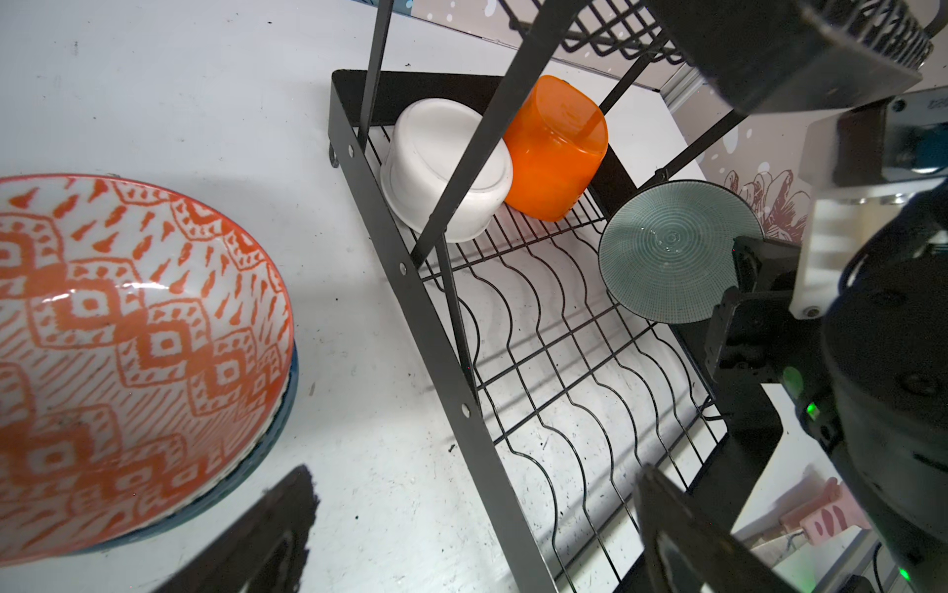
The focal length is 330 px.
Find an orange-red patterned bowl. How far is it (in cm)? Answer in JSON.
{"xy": [146, 317], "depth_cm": 15.3}
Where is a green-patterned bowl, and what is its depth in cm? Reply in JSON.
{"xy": [666, 262], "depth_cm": 29.0}
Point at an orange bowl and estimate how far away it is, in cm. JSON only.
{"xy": [558, 132], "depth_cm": 28.3}
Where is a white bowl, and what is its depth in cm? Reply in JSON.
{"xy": [436, 124], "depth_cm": 26.2}
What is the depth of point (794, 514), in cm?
36.2
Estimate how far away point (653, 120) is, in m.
0.614
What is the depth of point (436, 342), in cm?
21.6
